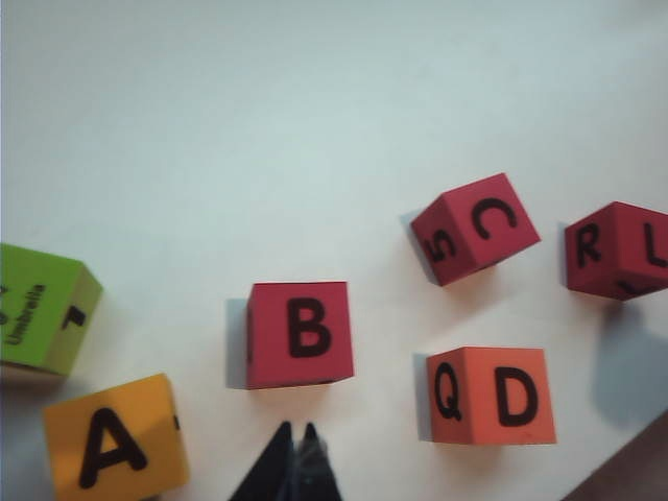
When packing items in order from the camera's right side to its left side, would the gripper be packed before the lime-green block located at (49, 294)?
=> yes
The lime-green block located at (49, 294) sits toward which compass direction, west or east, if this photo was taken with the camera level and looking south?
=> east
